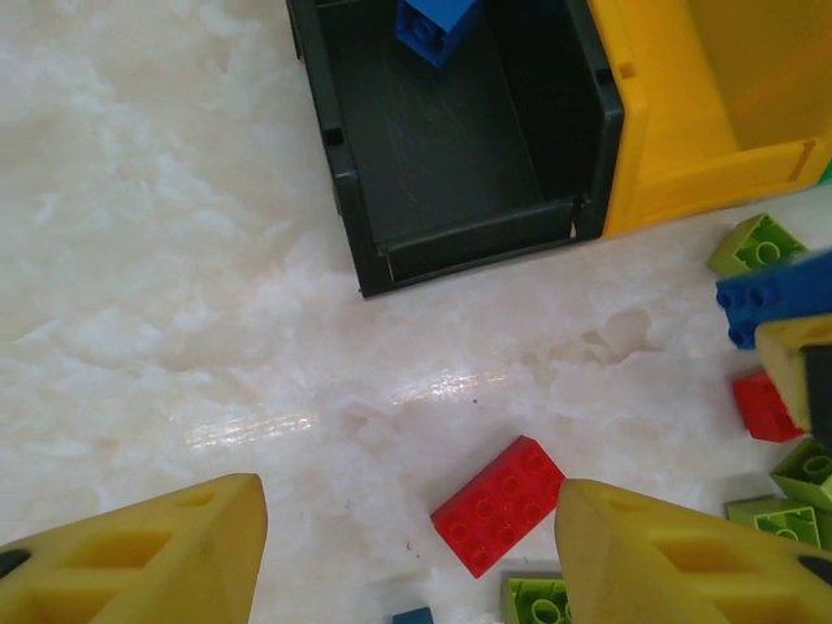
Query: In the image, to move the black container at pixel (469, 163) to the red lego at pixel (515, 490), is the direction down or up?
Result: down
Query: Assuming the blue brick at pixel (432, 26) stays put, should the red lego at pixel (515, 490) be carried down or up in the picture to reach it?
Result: up
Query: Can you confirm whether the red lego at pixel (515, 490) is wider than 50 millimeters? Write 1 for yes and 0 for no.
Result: 0
